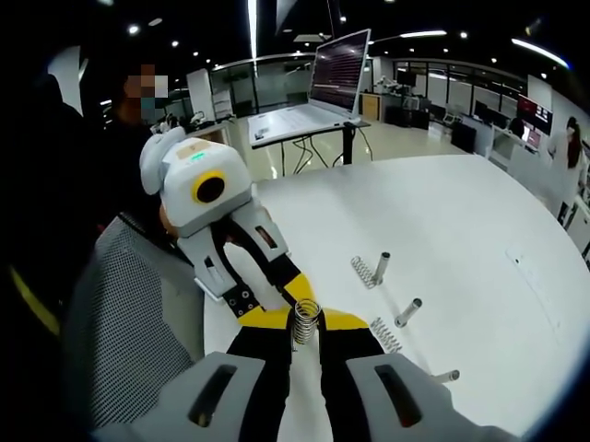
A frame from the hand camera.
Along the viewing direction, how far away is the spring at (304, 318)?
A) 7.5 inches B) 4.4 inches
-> B)
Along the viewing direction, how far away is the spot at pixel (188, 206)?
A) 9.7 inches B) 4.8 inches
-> B)
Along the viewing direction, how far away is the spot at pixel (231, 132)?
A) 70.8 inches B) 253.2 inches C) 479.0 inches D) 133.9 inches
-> A)
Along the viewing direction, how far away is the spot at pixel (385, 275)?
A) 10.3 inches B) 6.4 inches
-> A)
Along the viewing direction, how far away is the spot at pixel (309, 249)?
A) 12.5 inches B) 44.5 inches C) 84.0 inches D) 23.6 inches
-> A)
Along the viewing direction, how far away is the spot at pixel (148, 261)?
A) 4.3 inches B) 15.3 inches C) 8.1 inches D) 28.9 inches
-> C)
